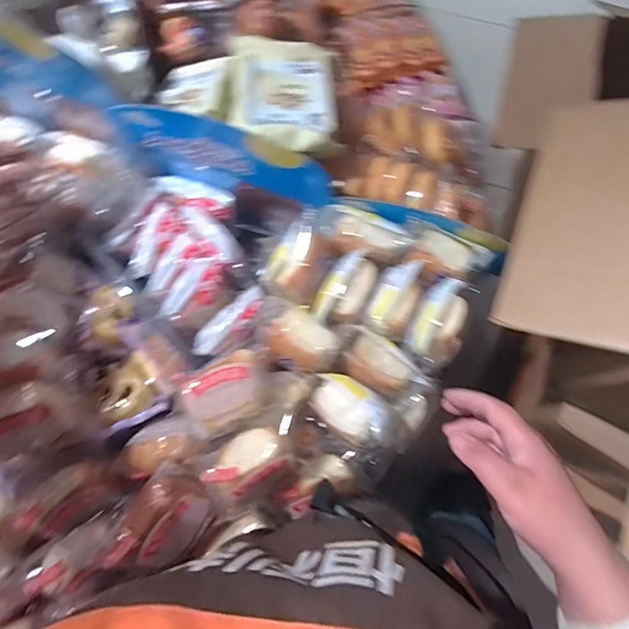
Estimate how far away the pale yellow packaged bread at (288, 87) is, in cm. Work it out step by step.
Endpoints: (292, 41), (292, 150)
True size ≈ 14.0 cm
Apparent size = 150 - 41 = 109 px
Focal length ≈ 450 px
Distance from the camera = focal length × true size / apparent size = 450 × 14.0 / 109 = 57.8 cm
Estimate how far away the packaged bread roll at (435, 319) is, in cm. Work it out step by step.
Endpoints: (464, 282), (421, 367)
True size ≈ 12.3 cm
Apparent size = √((464 - 421)² + (367 - 282)²) = 95 px
Distance from the camera = focal length × true size / apparent size = 450 × 12.3 / 95 = 58.3 cm
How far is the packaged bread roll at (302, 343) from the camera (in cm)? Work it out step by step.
Endpoints: (271, 319), (331, 366)
True size ≈ 9.3 cm
Apparent size = √((331 - 271)² + (366 - 319)²) = 76 px
Distance from the camera = focal length × true size / apparent size = 450 × 9.3 / 76 = 55.1 cm
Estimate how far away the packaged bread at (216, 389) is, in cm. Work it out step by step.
Endpoints: (183, 414), (267, 370)
True size ≈ 10.9 cm
Apparent size = √((267 - 183)² + (414 - 370)²) = 95 px
Distance from the camera = focal length × true size / apparent size = 450 × 10.9 / 95 = 51.6 cm
